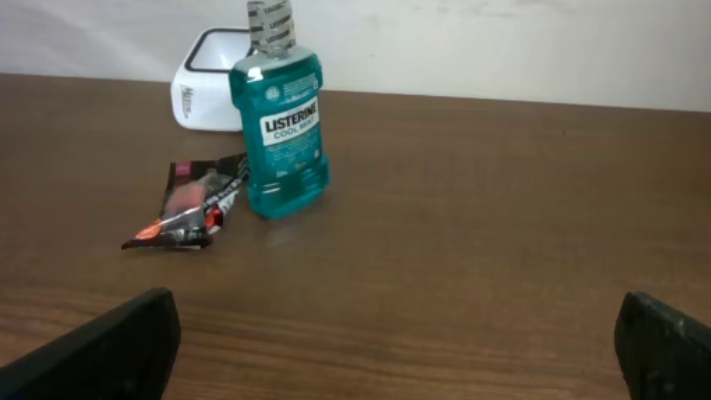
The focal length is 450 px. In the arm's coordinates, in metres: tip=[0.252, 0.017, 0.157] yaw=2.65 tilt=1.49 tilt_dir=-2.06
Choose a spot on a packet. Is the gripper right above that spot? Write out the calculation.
Packet: pixel (205, 183)
Where the gripper would land: below the picture
Offset right in the picture ≈ -0.160 m
Offset up in the picture ≈ 0.252 m
Picture right, in the arm's axes = (cos(yaw), sin(yaw)) = (cos(2.65), sin(2.65)) = (-0.882, 0.472)
Picture up, in the arm's axes = (-sin(yaw), cos(yaw)) = (-0.472, -0.882)
Move = offset right * picture right + offset up * picture up = -0.160 * (-0.882, 0.472) + 0.252 * (-0.472, -0.882) = (0.022, -0.298) m
Target = tip + move = (0.252, 0.017) + (0.022, -0.298) = (0.274, -0.281) m
Length of the move = sqrt(0.022^2 + (-0.298)^2) = 0.299 m
Lined up (within 0.02 m)? 0.299 >= 0.02, so no
